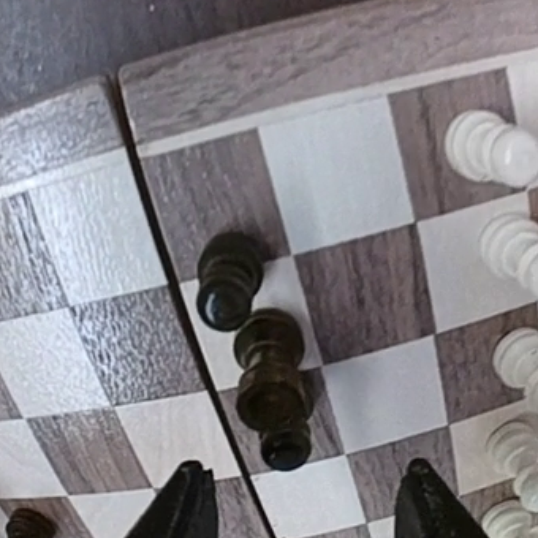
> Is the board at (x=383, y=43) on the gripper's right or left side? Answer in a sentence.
With respect to the fingers, the board at (x=383, y=43) is located on the right.
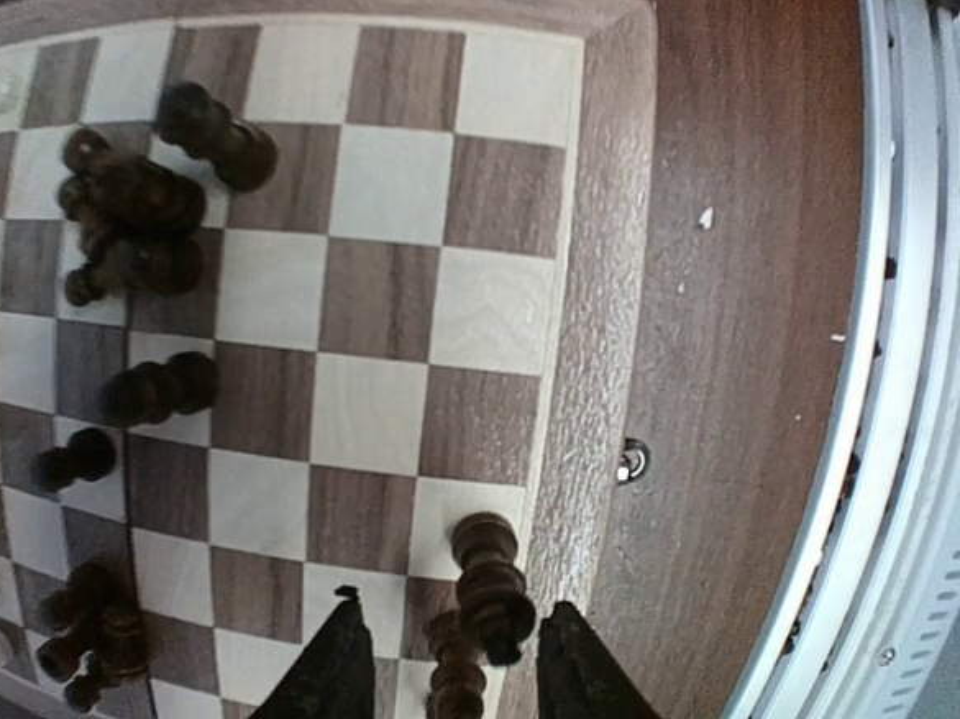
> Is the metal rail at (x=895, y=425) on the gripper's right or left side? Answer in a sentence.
With respect to the fingers, the metal rail at (x=895, y=425) is located on the right.
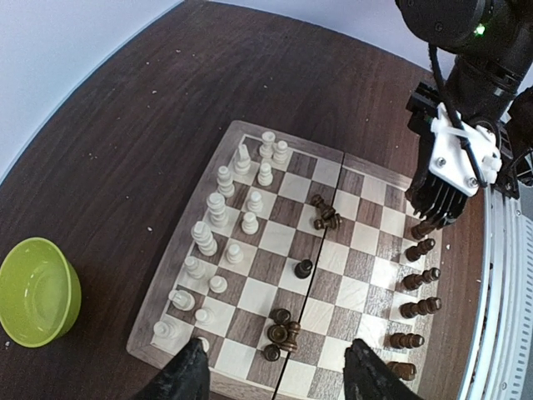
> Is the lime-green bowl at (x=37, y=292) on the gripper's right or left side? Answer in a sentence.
With respect to the fingers, the lime-green bowl at (x=37, y=292) is located on the left.
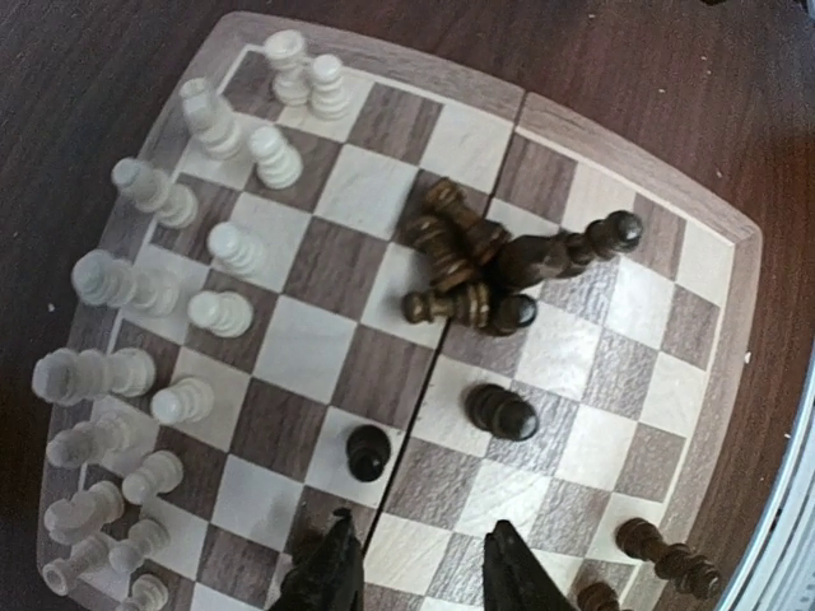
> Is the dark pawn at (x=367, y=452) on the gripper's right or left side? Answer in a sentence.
With respect to the fingers, the dark pawn at (x=367, y=452) is located on the left.
